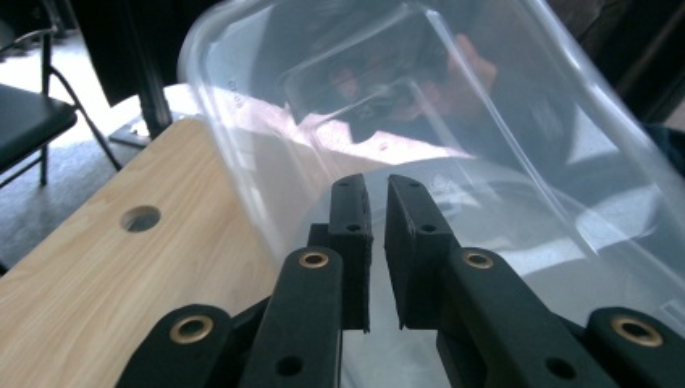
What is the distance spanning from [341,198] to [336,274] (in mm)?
32

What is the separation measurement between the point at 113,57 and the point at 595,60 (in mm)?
1663

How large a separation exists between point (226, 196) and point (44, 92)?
31.50 inches

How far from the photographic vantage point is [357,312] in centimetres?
8.4

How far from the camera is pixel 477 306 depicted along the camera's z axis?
5.9cm

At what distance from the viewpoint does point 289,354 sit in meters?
0.049

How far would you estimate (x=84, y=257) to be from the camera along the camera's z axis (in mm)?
419

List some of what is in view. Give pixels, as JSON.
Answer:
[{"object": "clear container", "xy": [451, 104]}]

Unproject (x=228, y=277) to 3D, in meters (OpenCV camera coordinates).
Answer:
(-0.137, 0.101, 0.425)

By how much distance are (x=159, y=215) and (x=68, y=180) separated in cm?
109.9

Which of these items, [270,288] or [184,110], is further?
[184,110]

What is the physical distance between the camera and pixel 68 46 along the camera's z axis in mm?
2038

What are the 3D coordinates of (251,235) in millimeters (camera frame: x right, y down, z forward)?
(-122, 56, 476)

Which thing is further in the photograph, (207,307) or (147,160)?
(147,160)

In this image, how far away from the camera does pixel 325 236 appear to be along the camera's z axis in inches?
3.32

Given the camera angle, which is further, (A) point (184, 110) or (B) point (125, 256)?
(A) point (184, 110)

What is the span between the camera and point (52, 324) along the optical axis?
14.15 inches

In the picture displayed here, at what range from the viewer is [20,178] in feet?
4.090
